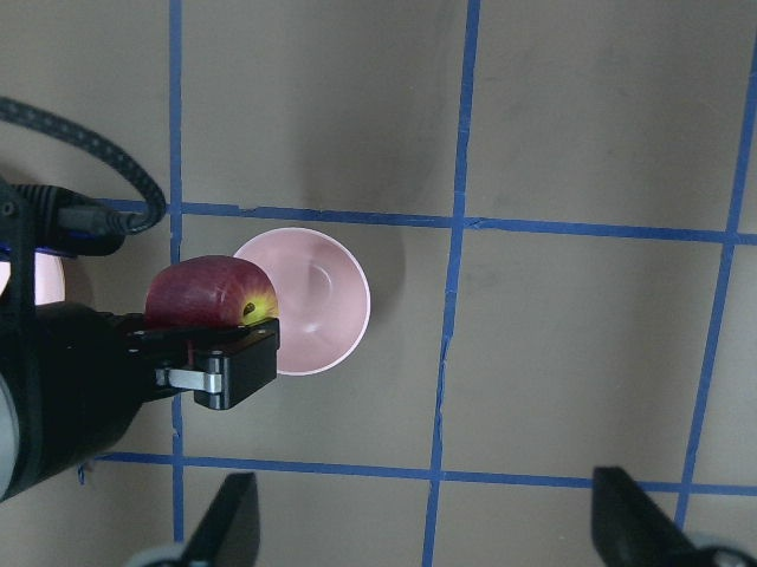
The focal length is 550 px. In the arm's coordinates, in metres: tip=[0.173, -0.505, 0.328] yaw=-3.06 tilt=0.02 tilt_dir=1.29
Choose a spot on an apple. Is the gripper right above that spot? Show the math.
Apple: pixel (206, 289)
Spot straight below the gripper: (399, 305)
Offset right in the picture ≈ -0.105 m
Offset up in the picture ≈ 0.043 m
Picture right, in the arm's axes = (cos(yaw), sin(yaw)) = (cos(-3.06), sin(-3.06)) = (-0.997, -0.082)
Picture up, in the arm's axes = (-sin(yaw), cos(yaw)) = (0.082, -0.997)
Move = offset right × picture right + offset up × picture up = -0.105 × (-0.997, -0.082) + 0.043 × (0.082, -0.997) = (0.108, -0.034) m
New position = tip + move = (0.173, -0.505) + (0.108, -0.034) = (0.281, -0.539) m
Distance to move = √(0.108² + (-0.034)²) = 0.113 m
Lined up (within 0.02 m)? 0.113 ≥ 0.02, so no
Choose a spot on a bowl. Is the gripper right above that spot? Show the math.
Bowl: pixel (316, 277)
Spot straight below the gripper: (399, 305)
Offset right in the picture ≈ -0.073 m
Offset up in the picture ≈ 0.028 m
Picture right, in the arm's axes = (cos(yaw), sin(yaw)) = (cos(-3.06), sin(-3.06)) = (-0.997, -0.082)
Picture up, in the arm's axes = (-sin(yaw), cos(yaw)) = (0.082, -0.997)
Move = offset right × picture right + offset up × picture up = -0.073 × (-0.997, -0.082) + 0.028 × (0.082, -0.997) = (0.075, -0.022) m
New position = tip + move = (0.173, -0.505) + (0.075, -0.022) = (0.248, -0.527) m
Distance to move = √(0.075² + (-0.022)²) = 0.078 m
Lined up (within 0.02 m)? 0.078 ≥ 0.02, so no
